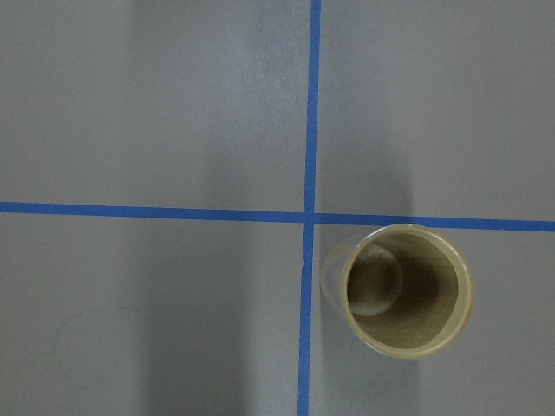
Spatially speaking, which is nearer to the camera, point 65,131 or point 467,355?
point 467,355

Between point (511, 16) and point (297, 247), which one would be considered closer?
point (297, 247)

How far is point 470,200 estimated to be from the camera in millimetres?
379

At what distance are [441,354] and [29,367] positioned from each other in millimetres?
375

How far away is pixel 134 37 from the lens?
399mm

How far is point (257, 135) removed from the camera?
0.387 meters

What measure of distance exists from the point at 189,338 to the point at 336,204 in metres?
0.183

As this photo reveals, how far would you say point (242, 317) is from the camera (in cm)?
36.7

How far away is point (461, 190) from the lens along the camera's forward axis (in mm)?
380

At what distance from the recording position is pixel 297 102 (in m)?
0.391

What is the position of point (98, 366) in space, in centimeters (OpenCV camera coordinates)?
(-16.3, 14.5, 36.3)

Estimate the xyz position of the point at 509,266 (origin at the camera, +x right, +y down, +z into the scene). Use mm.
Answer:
(214, 55, 371)

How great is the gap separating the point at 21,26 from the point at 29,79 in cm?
5.7

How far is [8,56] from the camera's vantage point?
397mm

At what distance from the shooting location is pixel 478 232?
0.375 metres

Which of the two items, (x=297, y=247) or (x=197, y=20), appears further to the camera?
(x=197, y=20)

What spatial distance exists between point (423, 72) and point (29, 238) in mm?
411

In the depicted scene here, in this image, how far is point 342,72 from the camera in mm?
394

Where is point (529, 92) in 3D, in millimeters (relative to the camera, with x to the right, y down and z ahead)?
(245, -112, 391)

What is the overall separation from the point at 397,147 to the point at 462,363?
20.6 cm

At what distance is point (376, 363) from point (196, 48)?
346 mm
